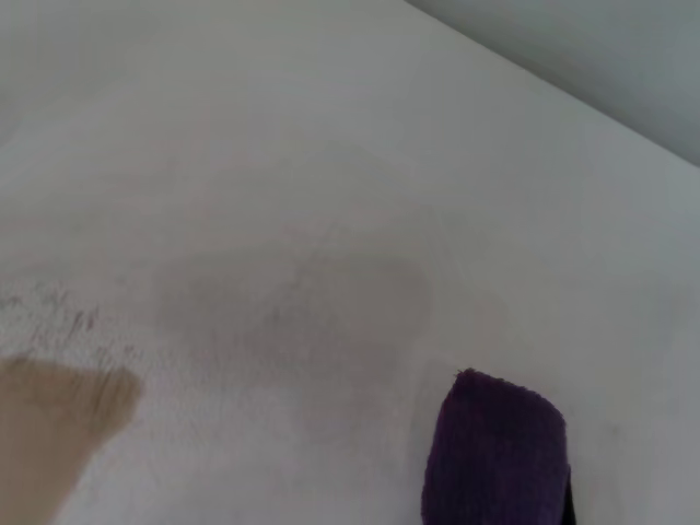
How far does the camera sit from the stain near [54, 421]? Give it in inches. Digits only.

9.1

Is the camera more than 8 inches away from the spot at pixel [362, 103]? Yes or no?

yes

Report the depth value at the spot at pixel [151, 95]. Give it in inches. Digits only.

12.7

